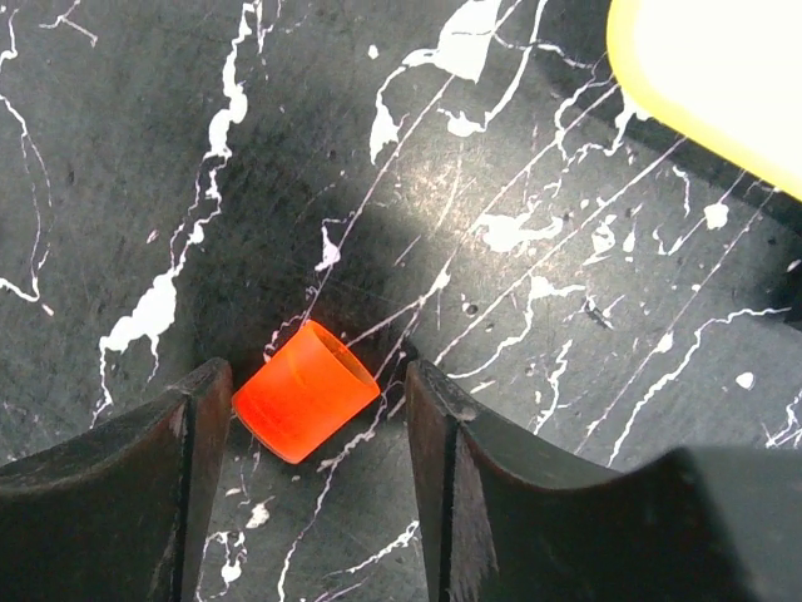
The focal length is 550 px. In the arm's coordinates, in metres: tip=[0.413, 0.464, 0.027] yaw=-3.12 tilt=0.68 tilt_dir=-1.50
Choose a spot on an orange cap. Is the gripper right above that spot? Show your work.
Orange cap: pixel (311, 388)
Where the gripper would land: (315, 370)
Offset right in the image ≈ 0.000 m
Offset up in the image ≈ 0.001 m
Image right, in the arm's axes = (cos(yaw), sin(yaw)) = (cos(-3.12), sin(-3.12)) = (-1.000, -0.022)
Image up, in the arm's axes = (-sin(yaw), cos(yaw)) = (0.022, -1.000)
Move = offset right * image right + offset up * image up = 0.000 * (-1.000, -0.022) + 0.001 * (0.022, -1.000) = (0.000, -0.001) m
Goal = tip + move = (0.413, 0.464) + (0.000, -0.001) = (0.413, 0.463) m
Length of the move = sqrt(0.000^2 + (-0.001)^2) = 0.001 m
Lined up (within 0.02 m)? 0.001 < 0.02, so yes
